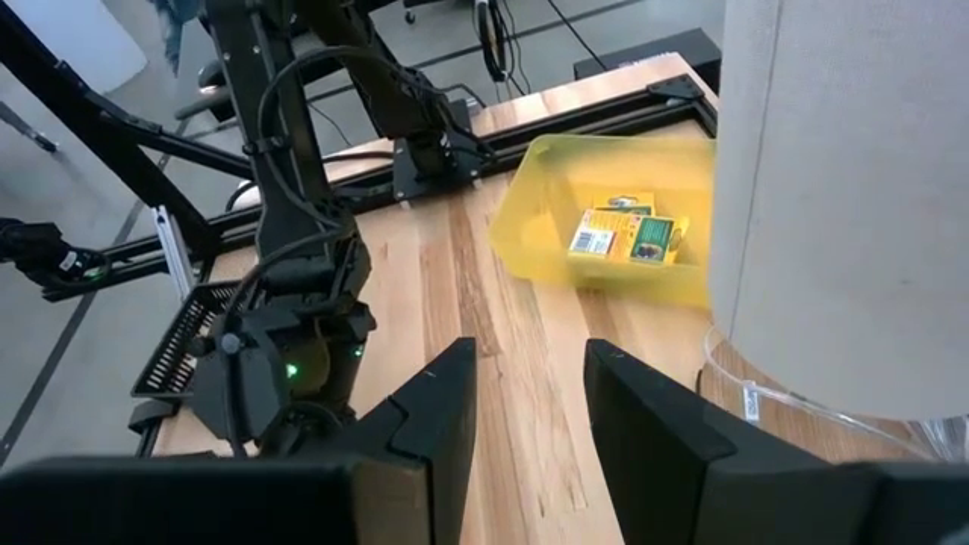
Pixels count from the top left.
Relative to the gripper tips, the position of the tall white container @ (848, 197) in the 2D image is higher.
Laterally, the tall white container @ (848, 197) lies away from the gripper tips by 109 mm right.
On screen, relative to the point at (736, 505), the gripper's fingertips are higher.
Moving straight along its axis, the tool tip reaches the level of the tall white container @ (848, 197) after 62 mm.
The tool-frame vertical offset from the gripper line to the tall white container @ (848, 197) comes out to 23 mm up.
